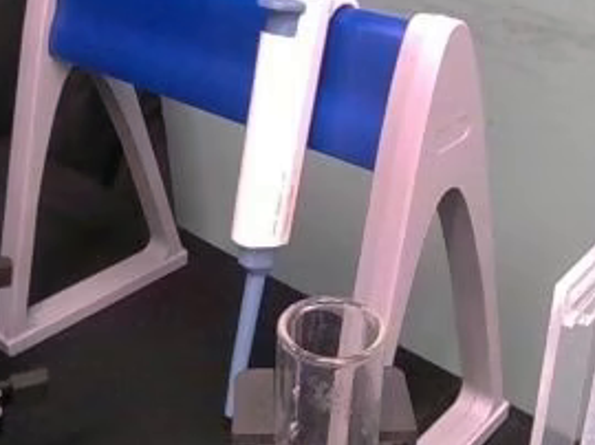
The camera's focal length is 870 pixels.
Seen from the camera, the test tube at [327, 432] lies at a depth of 5.6 inches.
The point at [538, 31] has a depth from the camera of 30.6 inches.
In this image, the depth of the point at [95, 368] is roughly 23.4 inches.
The camera depth at the point at [252, 131] is 15.6 inches.
Measured from the camera, the point at [384, 265] is 15.5 inches away.
